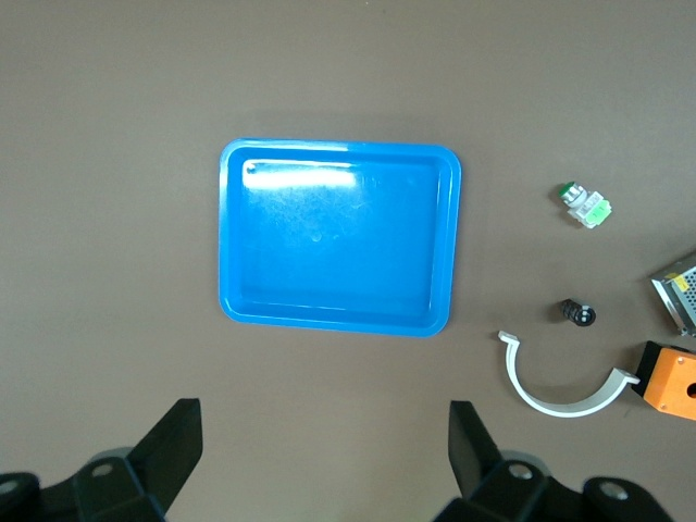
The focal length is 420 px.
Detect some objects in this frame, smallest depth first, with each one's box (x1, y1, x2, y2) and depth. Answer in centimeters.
1. orange and black box: [632, 341, 696, 420], 54.1 cm
2. green and white connector: [559, 182, 612, 228], 55.0 cm
3. black cylindrical part: [561, 299, 596, 326], 55.0 cm
4. white curved plastic part: [498, 331, 639, 418], 58.8 cm
5. blue plastic tray: [219, 139, 461, 337], 61.7 cm

